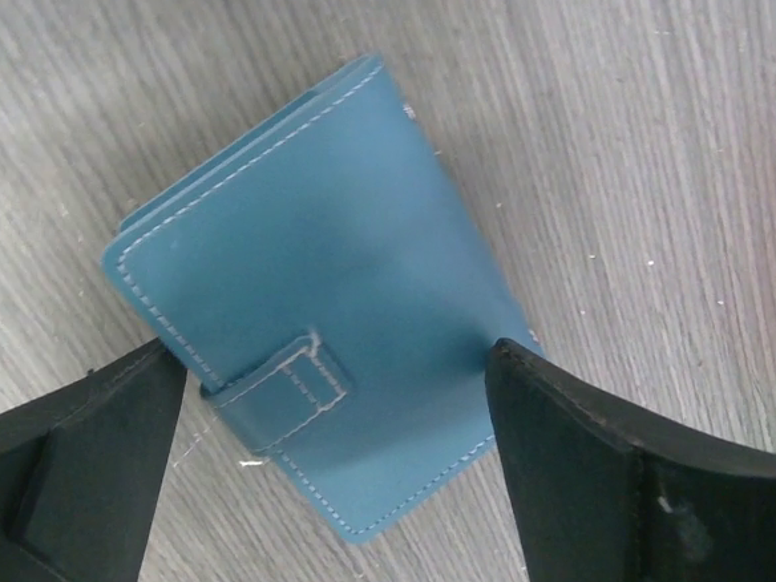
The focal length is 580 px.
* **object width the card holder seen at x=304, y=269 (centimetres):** 7.1
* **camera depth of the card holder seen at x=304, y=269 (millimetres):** 125
